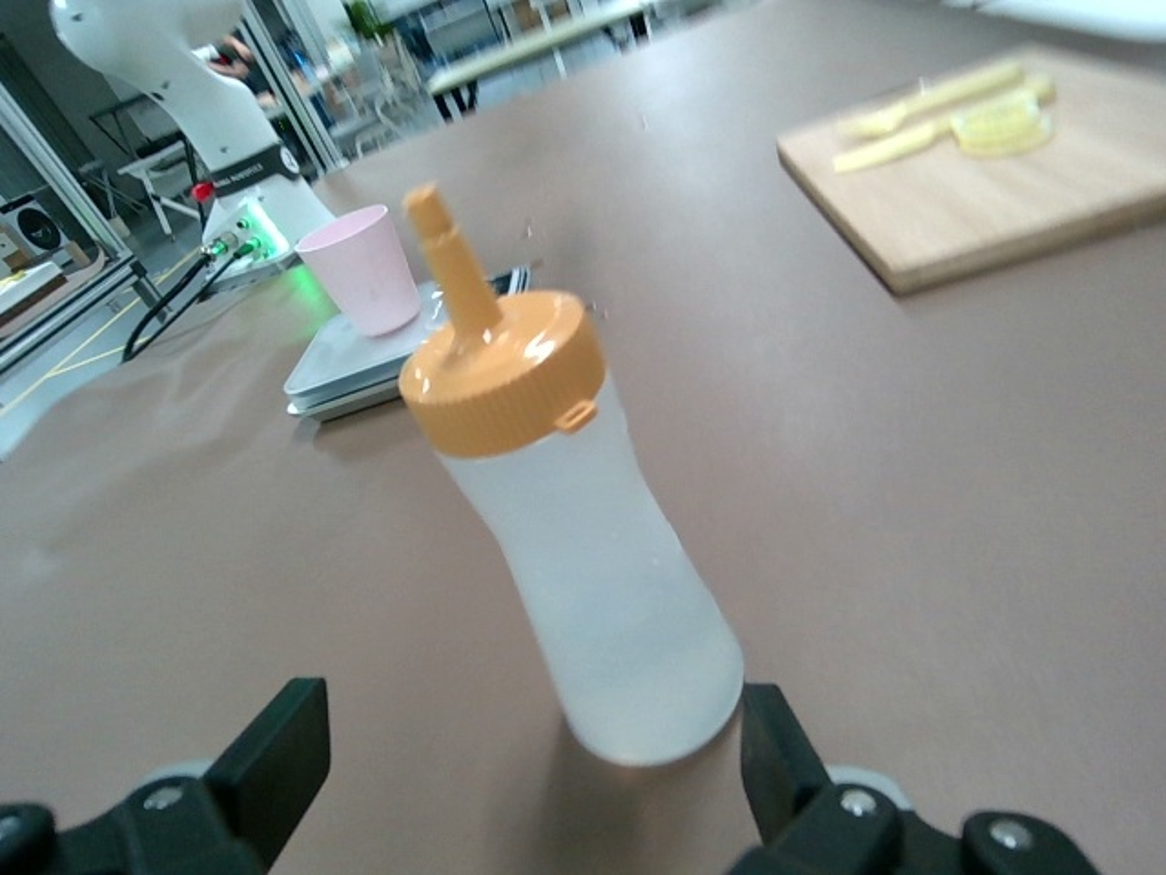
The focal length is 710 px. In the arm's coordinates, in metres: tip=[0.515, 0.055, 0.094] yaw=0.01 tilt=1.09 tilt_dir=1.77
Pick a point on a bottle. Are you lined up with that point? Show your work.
Bottle: at (507, 391)
Spot straight below the gripper: (661, 869)
Error right in the image: about 0.014 m, ignoring height (the point only appears left of the landing spot because of the viewpoint)
Error up in the image: about 0.039 m
Image right, in the arm's axes = (cos(yaw), sin(yaw)) = (cos(0.01), sin(0.01)) = (1.000, 0.010)
Image up, in the arm's axes = (-sin(yaw), cos(yaw)) = (-0.010, 1.000)
Move = error right * image right + error up * image up = 0.014 * (1.000, 0.010) + 0.039 * (-0.010, 1.000) = (0.014, 0.039) m
Goal = tip + move = (0.515, 0.055) + (0.014, 0.039) = (0.529, 0.094) m
Distance to move = sqrt(0.014^2 + 0.039^2) = 0.041 m
Lined up (within 0.02 m)? 0.041 >= 0.02, so no
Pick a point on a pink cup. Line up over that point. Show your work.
Pink cup: at (354, 254)
Spot straight below the gripper: (661, 869)
Error right in the image: about -0.161 m
Error up in the image: about 0.401 m
Image right, in the arm's axes = (cos(yaw), sin(yaw)) = (cos(0.01), sin(0.01)) = (1.000, 0.010)
Image up, in the arm's axes = (-sin(yaw), cos(yaw)) = (-0.010, 1.000)
Move = error right * image right + error up * image up = -0.161 * (1.000, 0.010) + 0.401 * (-0.010, 1.000) = (-0.165, 0.399) m
Goal = tip + move = (0.515, 0.055) + (-0.165, 0.399) = (0.350, 0.454) m
Distance to move = sqrt((-0.165)^2 + 0.399^2) = 0.432 m
Lined up already (within 0.02 m)? 0.432 >= 0.02, so no
